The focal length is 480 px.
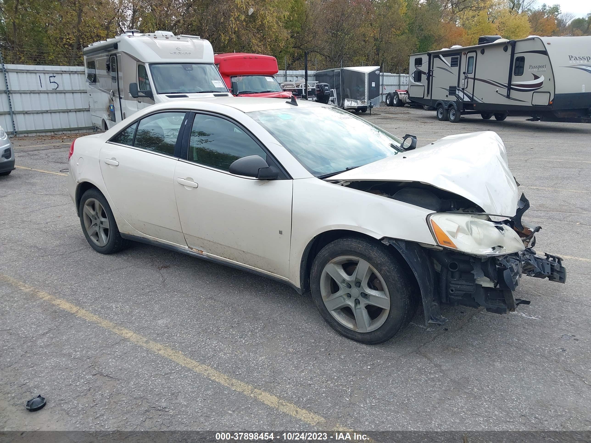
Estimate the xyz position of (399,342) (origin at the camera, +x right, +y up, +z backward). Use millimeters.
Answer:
(736, -860, -3391)

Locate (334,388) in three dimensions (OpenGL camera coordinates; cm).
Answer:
(24, -101, -291)

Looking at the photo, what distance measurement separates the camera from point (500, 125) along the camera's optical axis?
2039 centimetres

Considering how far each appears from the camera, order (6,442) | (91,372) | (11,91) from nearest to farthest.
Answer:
(6,442), (91,372), (11,91)

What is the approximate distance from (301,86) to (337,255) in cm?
2316

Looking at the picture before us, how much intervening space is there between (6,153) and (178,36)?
16.5 feet

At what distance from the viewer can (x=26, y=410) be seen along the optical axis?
9.05 feet

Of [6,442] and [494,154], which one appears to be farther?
[494,154]

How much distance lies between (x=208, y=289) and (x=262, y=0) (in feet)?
73.4

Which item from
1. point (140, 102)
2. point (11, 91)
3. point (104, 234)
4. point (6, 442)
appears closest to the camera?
point (6, 442)

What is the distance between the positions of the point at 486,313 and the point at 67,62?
21362mm

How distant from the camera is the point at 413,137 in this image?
4820 millimetres

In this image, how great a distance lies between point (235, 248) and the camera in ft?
12.8

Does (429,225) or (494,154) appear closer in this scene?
(429,225)

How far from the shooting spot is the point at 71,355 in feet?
10.8

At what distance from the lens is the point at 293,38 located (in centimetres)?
4019

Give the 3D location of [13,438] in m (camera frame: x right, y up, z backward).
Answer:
(-1.50, -1.16, -2.55)

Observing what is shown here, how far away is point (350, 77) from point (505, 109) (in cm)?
988

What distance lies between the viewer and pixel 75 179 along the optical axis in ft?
16.9

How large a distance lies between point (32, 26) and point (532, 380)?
26826 millimetres

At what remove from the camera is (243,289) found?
14.1 ft

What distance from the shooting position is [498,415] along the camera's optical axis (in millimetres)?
2646

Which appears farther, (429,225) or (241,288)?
(241,288)
